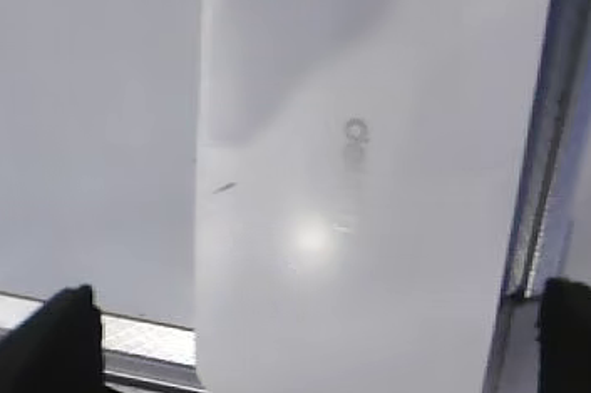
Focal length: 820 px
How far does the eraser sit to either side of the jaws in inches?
right by 0.5
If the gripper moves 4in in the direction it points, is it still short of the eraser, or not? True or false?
false
